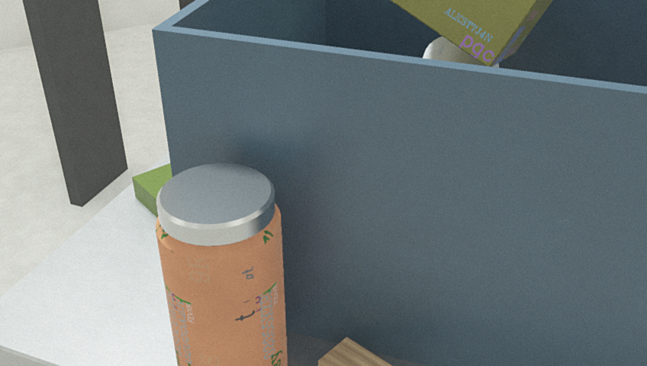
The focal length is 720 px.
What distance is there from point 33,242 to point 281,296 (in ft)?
6.334

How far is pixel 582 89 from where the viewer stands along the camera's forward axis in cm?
35.9

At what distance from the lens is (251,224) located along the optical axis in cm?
39.3

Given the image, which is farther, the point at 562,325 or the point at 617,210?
the point at 562,325

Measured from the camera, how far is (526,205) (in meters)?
0.404

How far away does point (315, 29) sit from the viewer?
68.1 centimetres

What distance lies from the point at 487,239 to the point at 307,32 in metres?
0.314

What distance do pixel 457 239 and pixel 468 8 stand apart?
0.500 feet

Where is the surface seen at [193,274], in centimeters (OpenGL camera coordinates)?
(-7.2, -5.1, -39.9)

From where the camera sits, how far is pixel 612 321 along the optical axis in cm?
42.5

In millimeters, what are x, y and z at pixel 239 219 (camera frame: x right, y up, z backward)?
(-45, -20, -389)

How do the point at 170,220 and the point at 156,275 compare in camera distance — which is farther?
the point at 156,275

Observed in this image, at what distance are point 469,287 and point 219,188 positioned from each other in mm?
166

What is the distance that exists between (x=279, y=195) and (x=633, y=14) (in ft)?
1.182

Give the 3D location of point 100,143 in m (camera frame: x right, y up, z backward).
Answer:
(-0.728, 0.128, -2.347)

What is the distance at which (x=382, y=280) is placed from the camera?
46.8cm

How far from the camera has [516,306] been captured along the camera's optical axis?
44.3cm

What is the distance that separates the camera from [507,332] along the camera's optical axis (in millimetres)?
456

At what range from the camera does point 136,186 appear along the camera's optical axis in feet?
2.160

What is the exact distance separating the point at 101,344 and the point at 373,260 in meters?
0.208

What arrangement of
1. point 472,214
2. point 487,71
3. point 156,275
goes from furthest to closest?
point 156,275
point 472,214
point 487,71

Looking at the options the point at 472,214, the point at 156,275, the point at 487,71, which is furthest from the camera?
the point at 156,275
